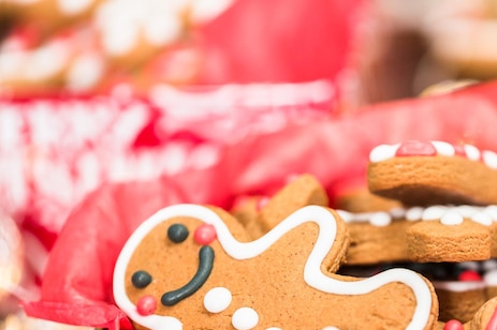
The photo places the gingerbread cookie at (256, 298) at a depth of 31.9 cm.
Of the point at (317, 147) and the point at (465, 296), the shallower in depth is the point at (465, 296).
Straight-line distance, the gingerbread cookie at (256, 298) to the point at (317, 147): 10.9 cm.
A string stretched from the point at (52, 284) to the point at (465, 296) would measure 13.3 cm.
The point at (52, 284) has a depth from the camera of 34.7 cm.
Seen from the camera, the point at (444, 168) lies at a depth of 34.4 cm.
